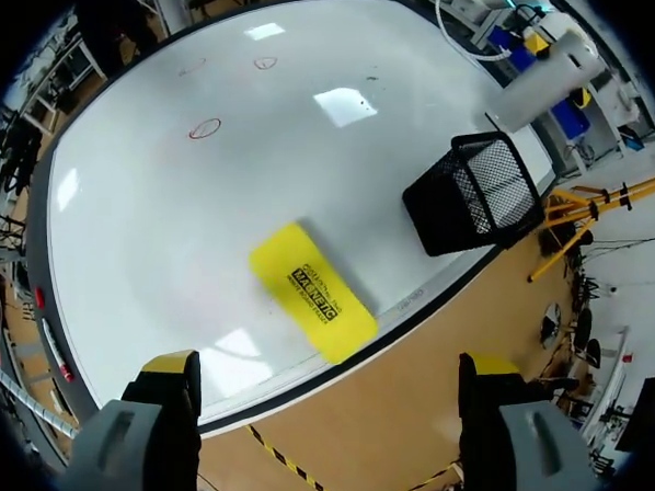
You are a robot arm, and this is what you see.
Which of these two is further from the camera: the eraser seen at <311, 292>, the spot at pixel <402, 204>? the spot at pixel <402, 204>
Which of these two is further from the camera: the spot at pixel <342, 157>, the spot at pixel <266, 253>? the spot at pixel <342, 157>
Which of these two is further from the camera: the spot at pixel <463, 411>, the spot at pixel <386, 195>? the spot at pixel <386, 195>
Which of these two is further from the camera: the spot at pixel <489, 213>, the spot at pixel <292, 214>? the spot at pixel <292, 214>
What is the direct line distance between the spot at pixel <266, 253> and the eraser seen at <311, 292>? 4.5 cm
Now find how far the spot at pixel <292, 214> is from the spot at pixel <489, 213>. 15.7 cm
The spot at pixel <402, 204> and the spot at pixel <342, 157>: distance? 7.5 cm
